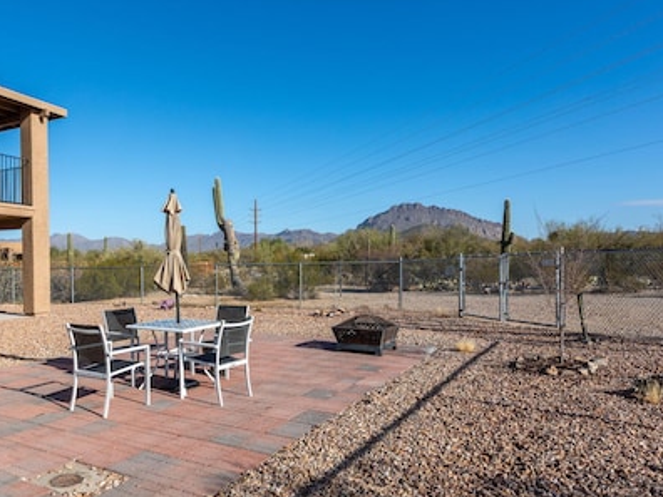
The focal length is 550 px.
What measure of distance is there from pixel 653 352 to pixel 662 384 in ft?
11.3

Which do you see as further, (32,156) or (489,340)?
(32,156)

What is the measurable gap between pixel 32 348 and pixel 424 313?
10326 mm

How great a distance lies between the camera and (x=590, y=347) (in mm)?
10281

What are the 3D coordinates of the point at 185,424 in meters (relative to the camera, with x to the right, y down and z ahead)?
(-1.43, 1.71, 5.22)

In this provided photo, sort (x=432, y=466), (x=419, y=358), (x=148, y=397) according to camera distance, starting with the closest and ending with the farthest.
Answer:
(x=432, y=466) < (x=148, y=397) < (x=419, y=358)

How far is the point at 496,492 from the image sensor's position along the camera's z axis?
3.88 metres

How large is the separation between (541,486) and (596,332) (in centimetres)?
898

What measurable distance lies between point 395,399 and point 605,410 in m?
2.11

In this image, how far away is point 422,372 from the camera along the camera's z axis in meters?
8.09

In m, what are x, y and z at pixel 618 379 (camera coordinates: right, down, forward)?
(3.68, 1.70, 7.73)

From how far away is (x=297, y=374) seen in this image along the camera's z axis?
776cm

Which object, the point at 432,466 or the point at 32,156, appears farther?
the point at 32,156

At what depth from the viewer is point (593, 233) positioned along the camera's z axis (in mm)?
26436

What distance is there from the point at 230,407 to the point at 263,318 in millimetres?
9165

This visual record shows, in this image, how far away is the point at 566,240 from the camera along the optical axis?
25.7 meters

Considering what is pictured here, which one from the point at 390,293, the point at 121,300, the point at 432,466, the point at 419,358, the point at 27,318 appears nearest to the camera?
the point at 432,466

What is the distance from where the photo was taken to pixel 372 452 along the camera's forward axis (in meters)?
4.64

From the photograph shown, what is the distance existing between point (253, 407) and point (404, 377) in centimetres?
258

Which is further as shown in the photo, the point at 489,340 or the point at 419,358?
the point at 489,340

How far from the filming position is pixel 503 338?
37.3 feet

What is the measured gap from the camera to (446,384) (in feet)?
24.0

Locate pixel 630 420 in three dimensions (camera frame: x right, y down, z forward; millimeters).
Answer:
(2856, 1672, 5780)
